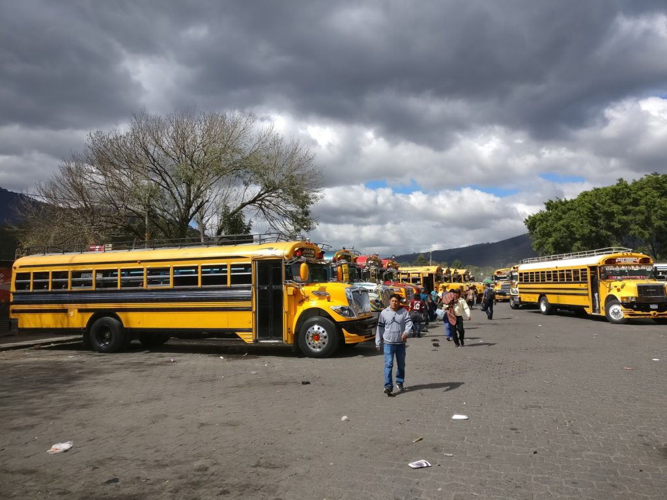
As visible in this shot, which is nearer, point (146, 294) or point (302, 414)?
point (302, 414)

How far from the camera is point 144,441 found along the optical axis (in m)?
5.63

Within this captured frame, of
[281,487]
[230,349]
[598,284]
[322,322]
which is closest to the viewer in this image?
[281,487]

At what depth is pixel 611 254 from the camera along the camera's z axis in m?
20.8

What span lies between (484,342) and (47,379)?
11.6 metres

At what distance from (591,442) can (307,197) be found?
2451 cm

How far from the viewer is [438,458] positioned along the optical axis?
4859mm

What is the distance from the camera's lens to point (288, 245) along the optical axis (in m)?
12.2

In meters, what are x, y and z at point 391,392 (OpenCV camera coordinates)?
(0.94, 2.31, 7.71)

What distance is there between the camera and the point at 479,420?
20.0 feet

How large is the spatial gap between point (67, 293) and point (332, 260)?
7804mm

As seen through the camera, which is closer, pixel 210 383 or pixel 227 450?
pixel 227 450

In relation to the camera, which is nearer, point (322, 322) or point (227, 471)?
point (227, 471)

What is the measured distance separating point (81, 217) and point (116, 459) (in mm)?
21836

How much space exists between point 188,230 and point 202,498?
987 inches

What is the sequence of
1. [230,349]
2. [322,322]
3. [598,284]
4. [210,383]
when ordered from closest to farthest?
[210,383] < [322,322] < [230,349] < [598,284]

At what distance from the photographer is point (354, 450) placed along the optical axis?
5172 millimetres

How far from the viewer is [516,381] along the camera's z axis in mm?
8484

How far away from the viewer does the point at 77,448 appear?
17.7 feet

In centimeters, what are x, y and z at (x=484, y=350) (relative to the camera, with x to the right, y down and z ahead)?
(403, 269, 1277)

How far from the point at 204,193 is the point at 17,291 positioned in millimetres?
12963

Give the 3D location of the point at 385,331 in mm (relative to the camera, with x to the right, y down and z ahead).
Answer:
(878, 1359, 8008)

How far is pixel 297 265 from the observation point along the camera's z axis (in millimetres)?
12062
